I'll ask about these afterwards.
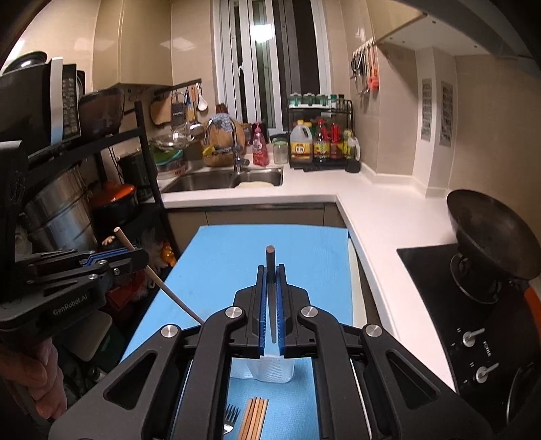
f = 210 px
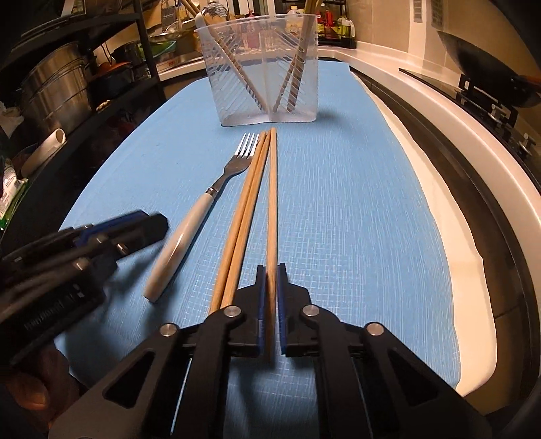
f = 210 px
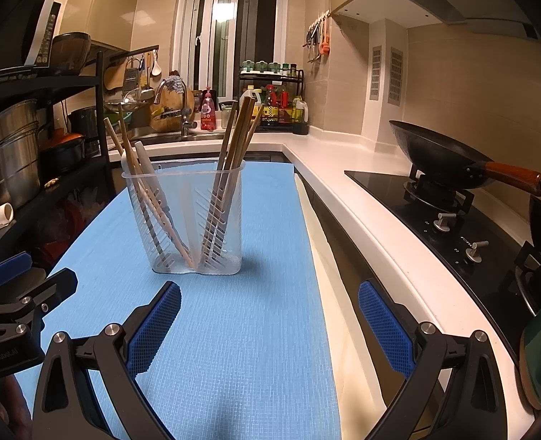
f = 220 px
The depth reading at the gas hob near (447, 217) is 29.2 centimetres.
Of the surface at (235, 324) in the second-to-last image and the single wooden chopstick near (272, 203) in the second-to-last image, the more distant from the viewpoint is the single wooden chopstick near (272, 203) in the second-to-last image.
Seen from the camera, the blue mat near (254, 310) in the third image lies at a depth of 25.2 centimetres.
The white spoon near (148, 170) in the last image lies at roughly 24.0 centimetres from the camera.
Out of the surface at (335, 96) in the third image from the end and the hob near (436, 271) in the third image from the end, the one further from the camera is the surface at (335, 96) in the third image from the end.
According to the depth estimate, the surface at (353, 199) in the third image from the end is 78.4 centimetres from the camera.
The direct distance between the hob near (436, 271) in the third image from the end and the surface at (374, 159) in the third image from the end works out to 65.3 centimetres.
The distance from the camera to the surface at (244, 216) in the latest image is 43.8 centimetres.
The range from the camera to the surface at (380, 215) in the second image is 14.9 centimetres.
